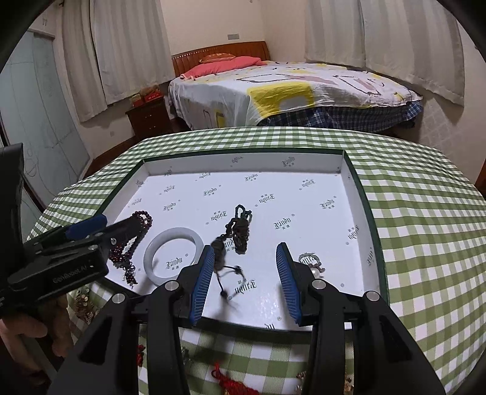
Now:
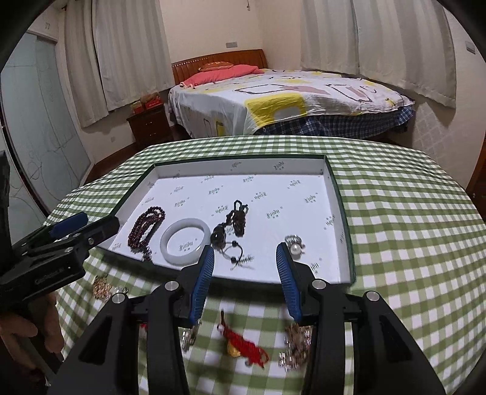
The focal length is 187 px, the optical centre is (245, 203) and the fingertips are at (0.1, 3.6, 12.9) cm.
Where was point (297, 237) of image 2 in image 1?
[315, 256]
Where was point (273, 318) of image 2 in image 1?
[282, 361]
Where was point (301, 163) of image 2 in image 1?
[314, 159]
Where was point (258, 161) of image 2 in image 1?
[263, 156]
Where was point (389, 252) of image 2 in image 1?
[418, 271]
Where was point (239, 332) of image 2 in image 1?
[239, 379]
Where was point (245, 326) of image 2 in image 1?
[246, 370]
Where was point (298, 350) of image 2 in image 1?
out of view
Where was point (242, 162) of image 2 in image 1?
[245, 157]
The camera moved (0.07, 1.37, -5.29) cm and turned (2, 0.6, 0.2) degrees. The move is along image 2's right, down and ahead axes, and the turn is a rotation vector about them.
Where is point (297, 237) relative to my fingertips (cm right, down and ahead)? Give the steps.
In image 1: (315, 256)
Lens distortion: too large to triangulate
Depth by eye ≈ 20.9 cm
Right of the camera ≈ 6.1 cm
Down from the camera ≈ 3.9 cm
Offset = (right, down, depth) - fingertips = (6.1, 3.9, 20.9) - (0.1, 3.6, 12.9) = (6.0, 0.3, 8.0) cm
Between the fingers? no
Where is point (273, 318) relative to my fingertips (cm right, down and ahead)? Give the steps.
In image 1: (282, 361)
Lens distortion: too large to triangulate
Depth by eye ≈ 14.7 cm
Right of the camera ≈ 2.6 cm
Down from the camera ≈ 10.6 cm
Offset = (right, down, depth) - fingertips = (2.6, 10.6, 14.7) - (0.1, 3.6, 12.9) = (2.5, 7.0, 1.8) cm
Between the fingers? no
